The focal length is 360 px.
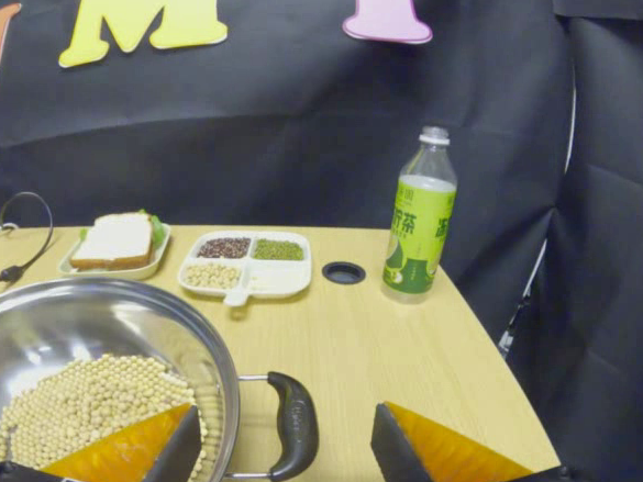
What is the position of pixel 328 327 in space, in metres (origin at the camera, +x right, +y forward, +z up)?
(0.008, 0.344, -0.098)

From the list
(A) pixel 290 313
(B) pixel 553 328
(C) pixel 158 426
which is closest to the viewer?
(C) pixel 158 426

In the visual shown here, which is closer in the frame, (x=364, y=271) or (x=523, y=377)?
(x=364, y=271)

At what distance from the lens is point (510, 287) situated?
800 millimetres

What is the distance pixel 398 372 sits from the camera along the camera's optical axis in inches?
11.28

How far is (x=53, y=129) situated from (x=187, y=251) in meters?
0.483

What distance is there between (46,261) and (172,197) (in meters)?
0.301

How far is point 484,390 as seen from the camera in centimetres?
26.2

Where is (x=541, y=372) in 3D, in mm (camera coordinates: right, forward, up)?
(541, 677, -336)

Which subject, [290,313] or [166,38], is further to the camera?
[166,38]

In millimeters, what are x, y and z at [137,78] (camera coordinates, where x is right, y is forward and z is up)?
(-344, 559, 376)

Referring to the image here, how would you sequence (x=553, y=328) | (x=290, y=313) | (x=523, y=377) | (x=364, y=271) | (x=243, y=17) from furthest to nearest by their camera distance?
(x=523, y=377), (x=553, y=328), (x=243, y=17), (x=364, y=271), (x=290, y=313)

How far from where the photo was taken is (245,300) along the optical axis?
1.167ft

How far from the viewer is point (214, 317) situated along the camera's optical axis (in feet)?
1.133

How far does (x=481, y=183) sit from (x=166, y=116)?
2.125 ft

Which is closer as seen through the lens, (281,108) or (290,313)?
(290,313)

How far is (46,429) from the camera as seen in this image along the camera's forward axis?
0.160 meters

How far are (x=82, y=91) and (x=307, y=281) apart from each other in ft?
2.101

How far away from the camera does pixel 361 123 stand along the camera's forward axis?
2.099 ft

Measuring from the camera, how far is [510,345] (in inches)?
33.40

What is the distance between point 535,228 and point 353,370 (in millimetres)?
675

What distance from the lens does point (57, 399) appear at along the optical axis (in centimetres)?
18.8

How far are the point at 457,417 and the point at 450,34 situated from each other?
2.388 feet
